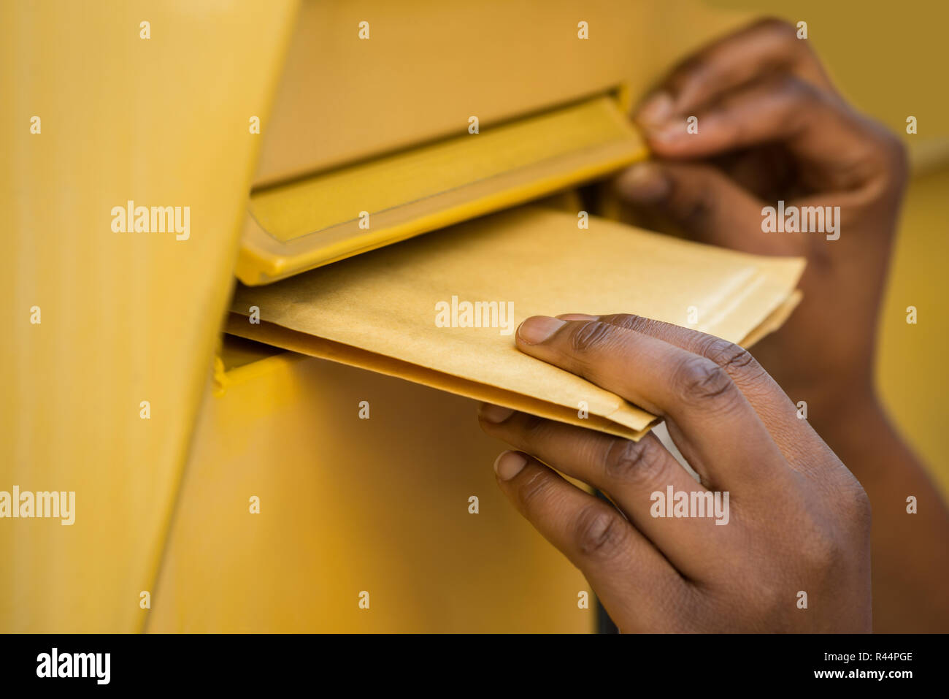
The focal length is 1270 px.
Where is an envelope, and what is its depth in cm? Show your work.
Pixel: (506, 287)
Endpoints: (226, 325), (796, 291)
Size in the image = √((796 - 226)² + (325 - 291)²) = 571 px
Real size ≈ 18.5 cm
Distance = focal length × real size / size in the image = 1270 × 18.5 / 571 = 41.1 cm
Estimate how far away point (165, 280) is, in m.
0.348
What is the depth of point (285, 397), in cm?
38.8
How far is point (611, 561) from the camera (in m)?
0.382
